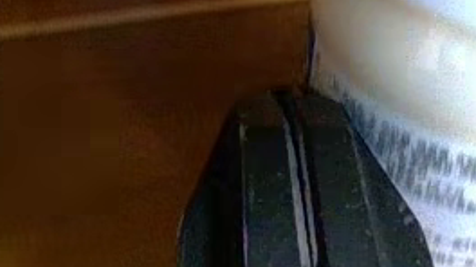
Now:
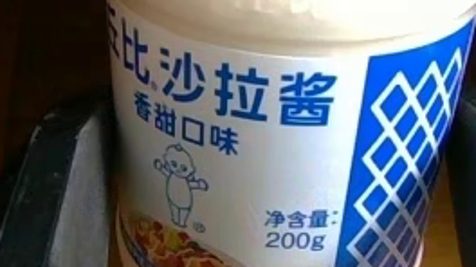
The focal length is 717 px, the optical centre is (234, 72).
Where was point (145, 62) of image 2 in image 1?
moved
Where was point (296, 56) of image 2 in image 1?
moved
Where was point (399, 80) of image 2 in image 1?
moved
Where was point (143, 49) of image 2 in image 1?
moved
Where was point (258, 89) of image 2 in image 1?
moved
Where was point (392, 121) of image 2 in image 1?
moved
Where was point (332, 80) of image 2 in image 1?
moved
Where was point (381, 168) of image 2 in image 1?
moved
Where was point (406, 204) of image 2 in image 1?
on the gripper
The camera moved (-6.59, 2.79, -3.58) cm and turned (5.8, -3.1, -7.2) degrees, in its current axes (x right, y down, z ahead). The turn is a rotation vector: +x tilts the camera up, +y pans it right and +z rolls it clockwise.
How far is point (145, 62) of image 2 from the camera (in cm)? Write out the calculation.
In image 1: it moved, so can't triangulate
Estimated depth ≈ 8.8 cm
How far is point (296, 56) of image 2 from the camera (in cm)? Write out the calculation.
In image 1: it moved, so can't triangulate
Estimated depth ≈ 8.0 cm
